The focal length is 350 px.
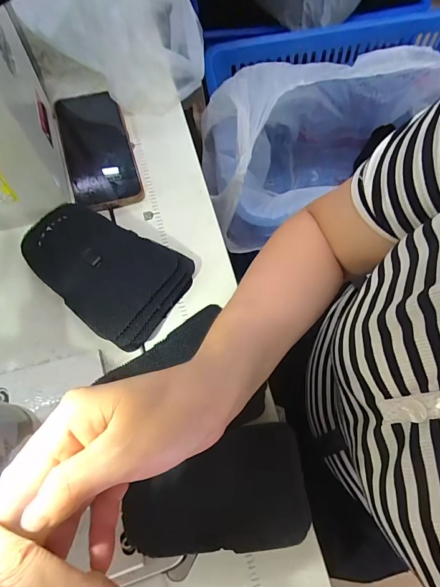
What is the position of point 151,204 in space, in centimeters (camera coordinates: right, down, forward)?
(-7.7, -10.0, 43.1)

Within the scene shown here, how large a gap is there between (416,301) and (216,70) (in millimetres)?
737

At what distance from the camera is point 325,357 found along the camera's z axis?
430 millimetres

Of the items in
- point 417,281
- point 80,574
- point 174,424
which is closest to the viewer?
point 80,574

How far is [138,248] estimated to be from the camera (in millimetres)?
383

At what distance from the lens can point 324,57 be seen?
2.557ft

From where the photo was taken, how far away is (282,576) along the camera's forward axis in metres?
0.290

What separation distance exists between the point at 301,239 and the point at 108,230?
0.199 metres

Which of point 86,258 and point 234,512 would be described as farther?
point 86,258

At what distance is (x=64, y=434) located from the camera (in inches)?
6.67

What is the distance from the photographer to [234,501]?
0.294 meters

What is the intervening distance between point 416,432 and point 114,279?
11.79 inches

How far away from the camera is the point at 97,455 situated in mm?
162

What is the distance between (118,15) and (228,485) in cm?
50.9

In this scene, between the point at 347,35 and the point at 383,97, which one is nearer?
the point at 347,35

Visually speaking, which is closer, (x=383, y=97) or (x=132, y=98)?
(x=132, y=98)

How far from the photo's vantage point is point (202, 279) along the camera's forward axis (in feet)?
1.305

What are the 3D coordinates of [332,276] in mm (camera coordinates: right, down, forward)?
(100, -14, 305)

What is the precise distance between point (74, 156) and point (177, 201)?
0.742ft

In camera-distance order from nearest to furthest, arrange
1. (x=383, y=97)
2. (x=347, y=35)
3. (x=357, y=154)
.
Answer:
(x=347, y=35)
(x=383, y=97)
(x=357, y=154)

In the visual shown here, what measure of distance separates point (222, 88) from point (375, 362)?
22.32 inches

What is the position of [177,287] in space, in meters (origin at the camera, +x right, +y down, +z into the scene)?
(-0.043, -0.004, 0.375)

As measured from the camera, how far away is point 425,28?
746 millimetres
